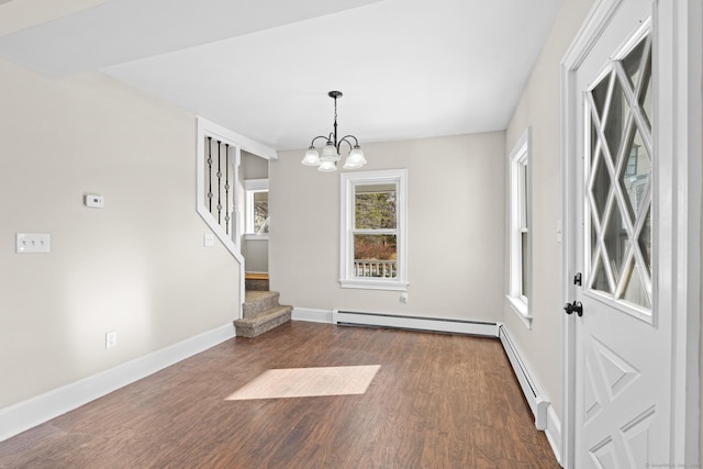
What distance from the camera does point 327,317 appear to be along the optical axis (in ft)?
16.1

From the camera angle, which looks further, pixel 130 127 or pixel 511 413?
pixel 130 127

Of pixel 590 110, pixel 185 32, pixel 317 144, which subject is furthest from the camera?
pixel 317 144

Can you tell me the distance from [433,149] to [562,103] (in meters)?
2.67

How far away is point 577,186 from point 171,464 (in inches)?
104

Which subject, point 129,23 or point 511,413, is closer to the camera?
point 129,23

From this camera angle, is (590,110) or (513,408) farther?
(513,408)

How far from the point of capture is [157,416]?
2393 millimetres

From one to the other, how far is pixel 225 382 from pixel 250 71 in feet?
8.52

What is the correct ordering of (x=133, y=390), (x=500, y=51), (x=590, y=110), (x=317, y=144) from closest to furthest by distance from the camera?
1. (x=590, y=110)
2. (x=500, y=51)
3. (x=133, y=390)
4. (x=317, y=144)

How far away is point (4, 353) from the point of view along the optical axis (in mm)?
2154

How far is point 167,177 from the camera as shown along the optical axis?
3363 millimetres

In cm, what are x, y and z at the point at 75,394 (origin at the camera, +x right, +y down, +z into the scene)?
(-204, 119, 252)

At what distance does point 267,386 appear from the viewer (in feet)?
9.43

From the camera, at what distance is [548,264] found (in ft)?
7.14

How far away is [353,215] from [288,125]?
1559 millimetres

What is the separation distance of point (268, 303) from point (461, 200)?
3031 mm

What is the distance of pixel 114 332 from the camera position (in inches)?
112

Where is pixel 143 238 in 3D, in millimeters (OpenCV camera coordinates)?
(-1899, 40, 3113)

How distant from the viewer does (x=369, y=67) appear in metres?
2.62

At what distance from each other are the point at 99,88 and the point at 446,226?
382cm

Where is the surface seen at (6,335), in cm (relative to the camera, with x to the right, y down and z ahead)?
(-219, 64, 216)

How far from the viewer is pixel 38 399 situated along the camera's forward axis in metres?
2.31
